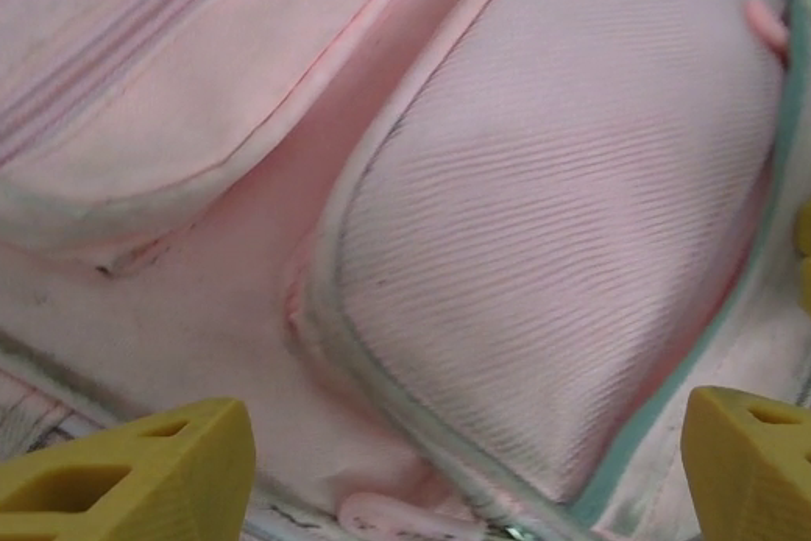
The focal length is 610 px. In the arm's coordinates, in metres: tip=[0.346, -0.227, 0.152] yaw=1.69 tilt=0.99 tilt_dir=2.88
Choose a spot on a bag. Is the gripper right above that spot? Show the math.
Bag: at (551, 248)
Where the gripper would land: (347, 435)
Error right in the picture ≈ 0.037 m
Error up in the picture ≈ 0.042 m
Picture right, in the arm's axes = (cos(yaw), sin(yaw)) = (cos(1.69), sin(1.69)) = (-0.119, 0.993)
Picture up, in the arm's axes = (-sin(yaw), cos(yaw)) = (-0.993, -0.119)
Move = error right × picture right + error up × picture up = 0.037 × (-0.119, 0.993) + 0.042 × (-0.993, -0.119) = (-0.046, 0.032) m
Target = tip + move = (0.346, -0.227) + (-0.046, 0.032) = (0.300, -0.195) m
Length of the move = √((-0.046)² + 0.032²) = 0.056 m
Lined up (within 0.02 m)? 0.056 ≥ 0.02, so no
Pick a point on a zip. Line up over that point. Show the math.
Zip: at (97, 61)
Where the gripper would land: (347, 435)
Error right in the picture ≈ -0.064 m
Error up in the picture ≈ 0.065 m
Picture right, in the arm's axes = (cos(yaw), sin(yaw)) = (cos(1.69), sin(1.69)) = (-0.119, 0.993)
Picture up, in the arm's axes = (-sin(yaw), cos(yaw)) = (-0.993, -0.119)
Move = error right × picture right + error up × picture up = -0.064 × (-0.119, 0.993) + 0.065 × (-0.993, -0.119) = (-0.057, -0.071) m
Target = tip + move = (0.346, -0.227) + (-0.057, -0.071) = (0.289, -0.298) m
Length of the move = √((-0.057)² + (-0.071)²) = 0.091 m
Lined up already (within 0.02 m)? 0.091 ≥ 0.02, so no
